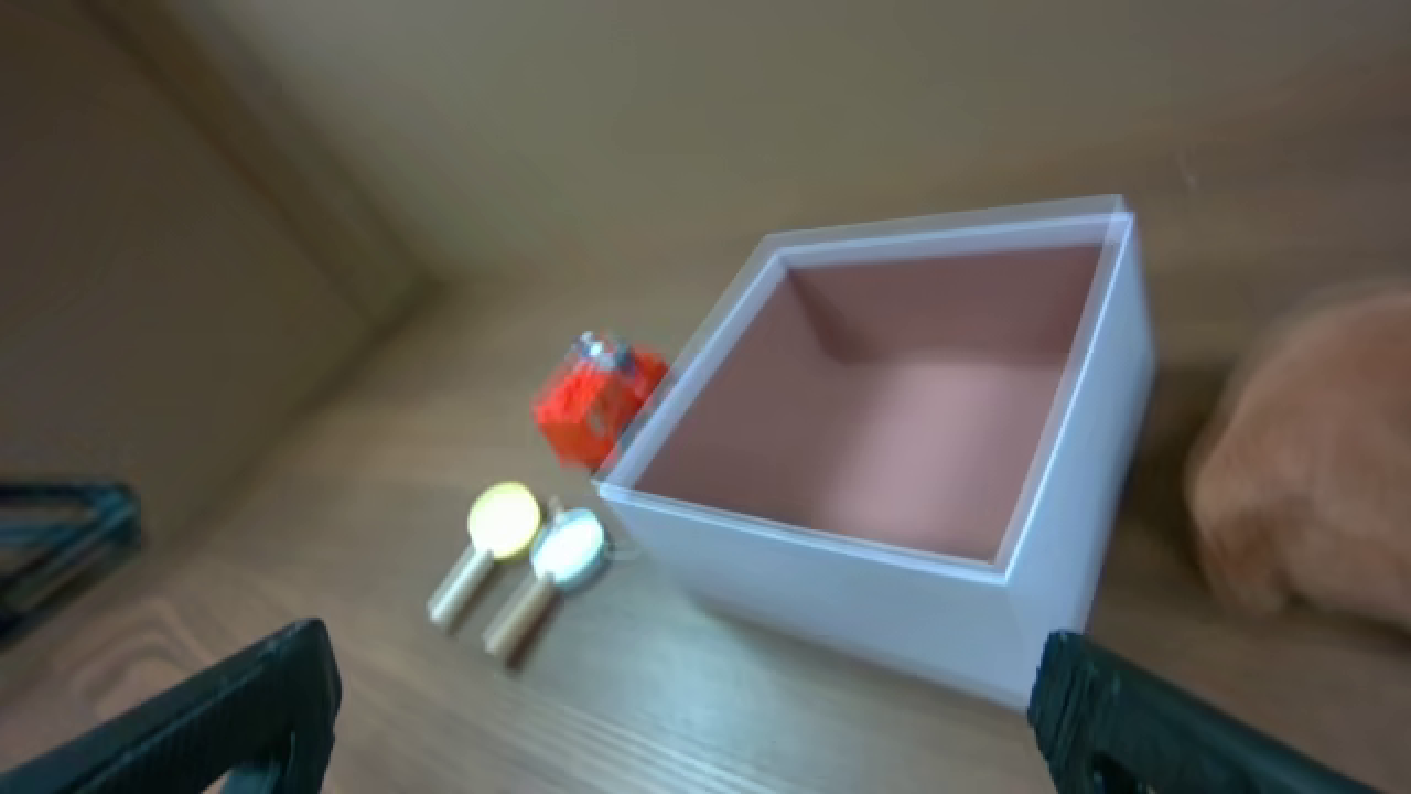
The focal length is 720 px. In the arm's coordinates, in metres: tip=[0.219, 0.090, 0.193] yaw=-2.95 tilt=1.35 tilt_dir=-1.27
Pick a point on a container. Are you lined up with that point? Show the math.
Container: at (865, 473)
Spot straight below the gripper: below the image
Error right in the image ≈ -0.005 m
Error up in the image ≈ 0.228 m
Image right, in the arm's axes = (cos(yaw), sin(yaw)) = (cos(-2.95), sin(-2.95)) = (-0.982, -0.190)
Image up, in the arm's axes = (-sin(yaw), cos(yaw)) = (0.190, -0.982)
Move = error right × image right + error up × image up = -0.005 × (-0.982, -0.190) + 0.228 × (0.190, -0.982) = (0.048, -0.223) m
New position = tip + move = (0.219, 0.090) + (0.048, -0.223) = (0.267, -0.133) m
Distance to move = √(0.048² + (-0.223)²) = 0.228 m
Lined up (within 0.02 m)? 0.228 ≥ 0.02, so no
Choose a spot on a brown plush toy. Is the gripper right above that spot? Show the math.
Brown plush toy: at (1301, 459)
Spot straight below the gripper: below the image
Error right in the image ≈ 0.137 m
Error up in the image ≈ 0.107 m
Image right, in the arm's axes = (cos(yaw), sin(yaw)) = (cos(-2.95), sin(-2.95)) = (-0.982, -0.190)
Image up, in the arm's axes = (-sin(yaw), cos(yaw)) = (0.190, -0.982)
Move = error right × image right + error up × image up = 0.137 × (-0.982, -0.190) + 0.107 × (0.190, -0.982) = (-0.114, -0.131) m
New position = tip + move = (0.219, 0.090) + (-0.114, -0.131) = (0.105, -0.041) m
Distance to move = √((-0.114)² + (-0.131)²) = 0.174 m
Lined up (within 0.02 m)? 0.174 ≥ 0.02, so no
